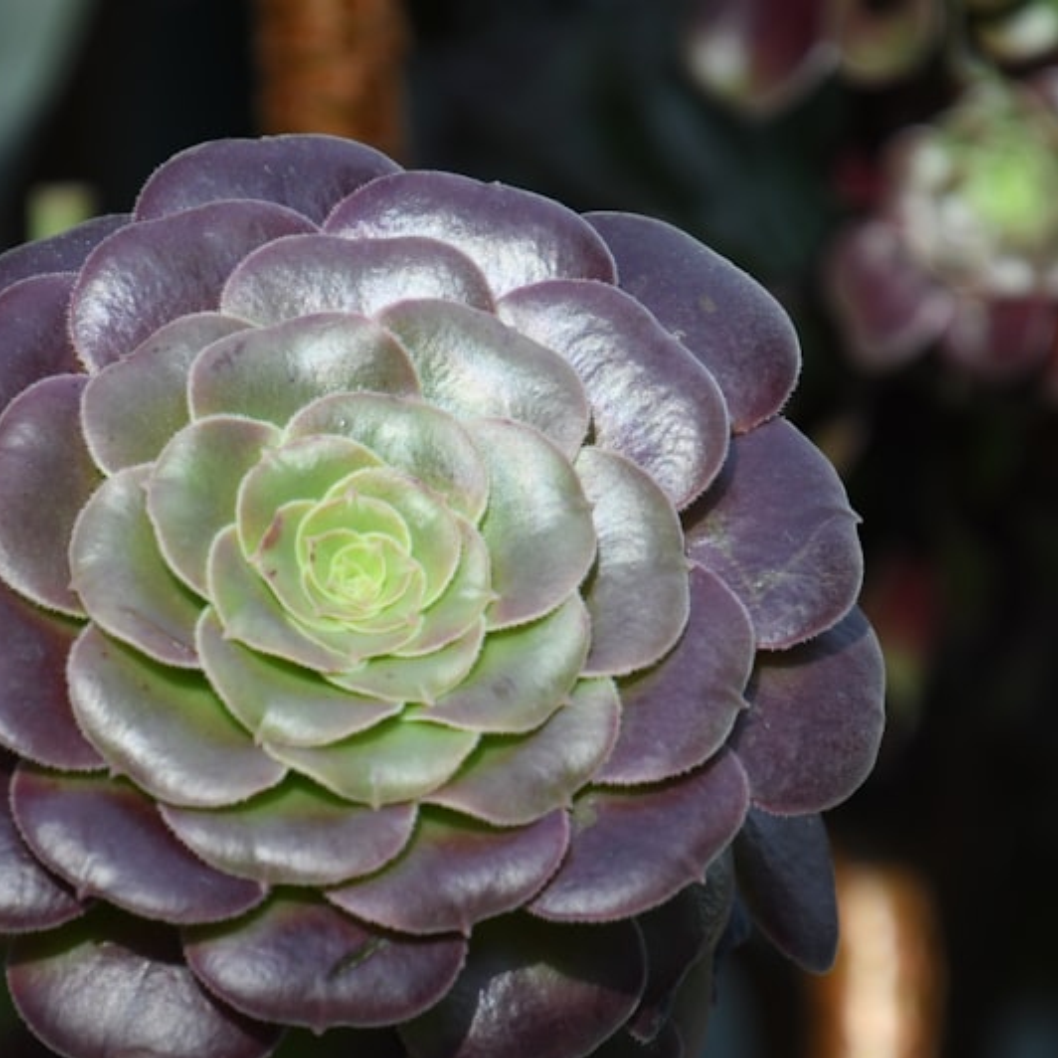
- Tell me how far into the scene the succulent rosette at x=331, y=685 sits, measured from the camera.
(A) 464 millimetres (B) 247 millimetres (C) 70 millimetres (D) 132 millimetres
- A
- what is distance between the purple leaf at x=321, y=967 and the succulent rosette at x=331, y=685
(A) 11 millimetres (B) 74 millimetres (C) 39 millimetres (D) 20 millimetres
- C
